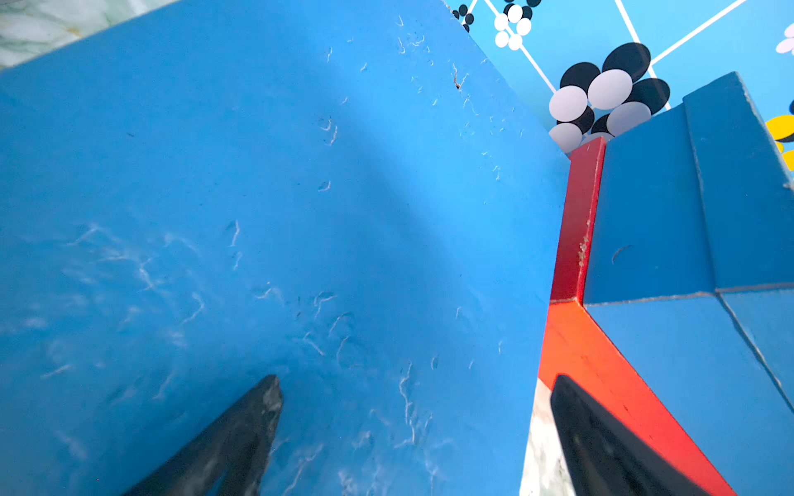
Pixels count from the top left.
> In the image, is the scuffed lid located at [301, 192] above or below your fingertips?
Above.
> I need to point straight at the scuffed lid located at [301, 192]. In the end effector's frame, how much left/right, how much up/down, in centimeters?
Left 5.3 centimeters, up 4.4 centimeters.
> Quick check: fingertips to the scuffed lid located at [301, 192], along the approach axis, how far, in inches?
Around 2.6 inches.
